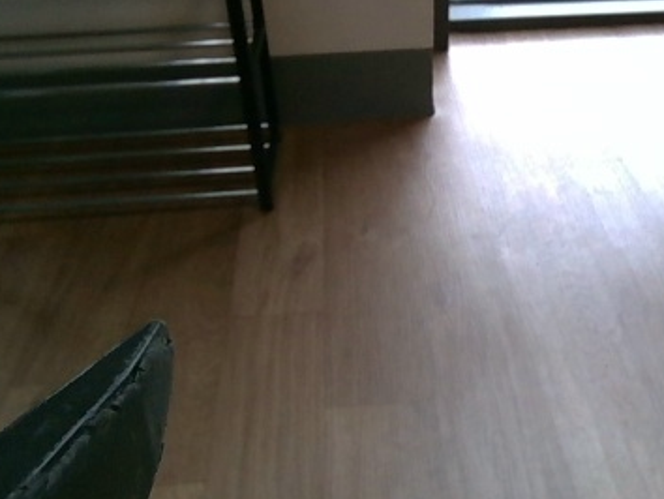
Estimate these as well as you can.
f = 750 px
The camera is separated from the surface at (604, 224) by 92.1 centimeters.
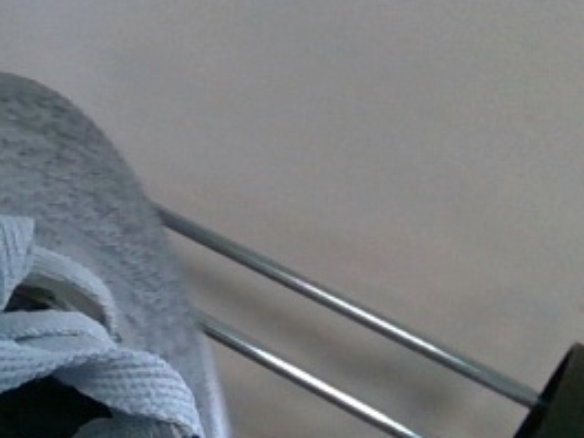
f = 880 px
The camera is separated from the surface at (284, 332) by 52.1 centimeters.
